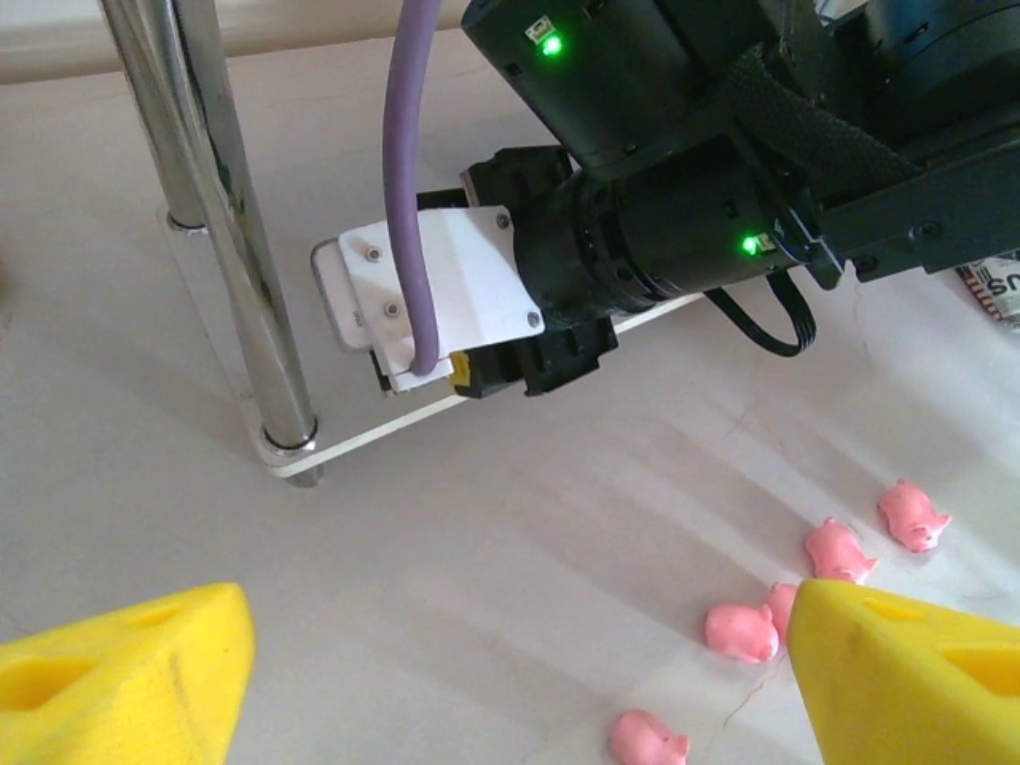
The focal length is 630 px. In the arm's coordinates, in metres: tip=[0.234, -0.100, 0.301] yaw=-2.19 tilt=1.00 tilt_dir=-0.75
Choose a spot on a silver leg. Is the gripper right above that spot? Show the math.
Silver leg: pixel (168, 40)
Spot straight below the gripper: (422, 714)
Error right in the picture ≈ -0.077 m
Error up in the picture ≈ 0.113 m
Picture right, in the arm's axes = (cos(yaw), sin(yaw)) = (cos(-2.19), sin(-2.19)) = (-0.580, -0.814)
Picture up, in the arm's axes = (-sin(yaw), cos(yaw)) = (0.814, -0.580)
Move = error right · picture right + error up · picture up = -0.077 · (-0.580, -0.814) + 0.113 · (0.814, -0.580) = (0.137, -0.003) m
New position = tip + move = (0.234, -0.100) + (0.137, -0.003) = (0.371, -0.103) m
Distance to move = √(0.137² + (-0.003)²) = 0.137 m
Lined up (within 0.02 m)? 0.137 ≥ 0.02, so no
